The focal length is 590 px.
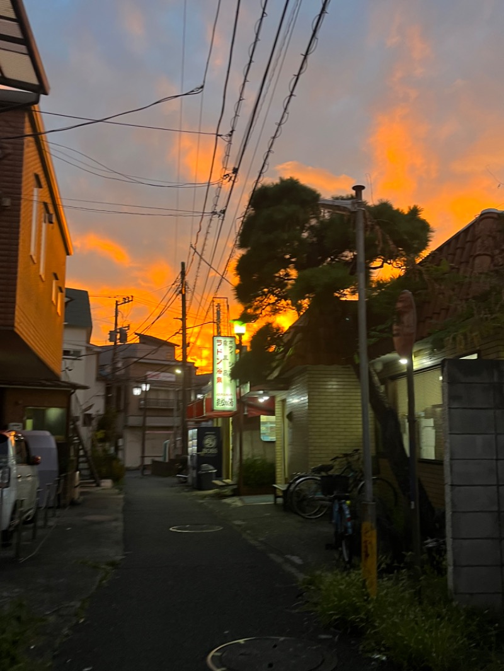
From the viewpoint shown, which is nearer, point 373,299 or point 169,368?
point 373,299

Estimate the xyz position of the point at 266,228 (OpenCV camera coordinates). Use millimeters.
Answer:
(276, -1993, 10945)

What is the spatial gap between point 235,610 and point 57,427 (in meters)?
15.2

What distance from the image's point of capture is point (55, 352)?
54.1 feet

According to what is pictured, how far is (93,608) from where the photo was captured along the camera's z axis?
20.4 feet

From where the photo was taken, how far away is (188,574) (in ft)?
25.7

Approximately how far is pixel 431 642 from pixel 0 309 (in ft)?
29.4

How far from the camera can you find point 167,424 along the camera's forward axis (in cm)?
5384

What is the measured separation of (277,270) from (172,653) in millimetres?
7423

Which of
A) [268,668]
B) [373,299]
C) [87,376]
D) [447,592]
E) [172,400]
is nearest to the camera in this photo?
[268,668]

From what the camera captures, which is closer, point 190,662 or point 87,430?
point 190,662

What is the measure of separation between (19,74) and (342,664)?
26.5 ft

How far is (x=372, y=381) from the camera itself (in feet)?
33.5

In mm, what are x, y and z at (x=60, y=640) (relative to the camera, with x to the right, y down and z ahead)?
(-1701, 2706, 5199)

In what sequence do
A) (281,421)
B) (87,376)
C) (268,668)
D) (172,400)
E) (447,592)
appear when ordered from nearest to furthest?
(268,668), (447,592), (281,421), (87,376), (172,400)

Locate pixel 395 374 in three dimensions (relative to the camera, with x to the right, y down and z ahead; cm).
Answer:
(305, 83, 1243)

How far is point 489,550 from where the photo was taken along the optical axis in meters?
5.52

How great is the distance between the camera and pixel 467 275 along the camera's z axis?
26.2ft

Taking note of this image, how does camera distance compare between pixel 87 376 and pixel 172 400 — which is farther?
pixel 172 400

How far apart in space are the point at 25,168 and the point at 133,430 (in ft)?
142

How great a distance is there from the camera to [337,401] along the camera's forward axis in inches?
558

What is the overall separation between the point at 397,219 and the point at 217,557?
648 cm

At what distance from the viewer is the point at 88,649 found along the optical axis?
16.4 ft
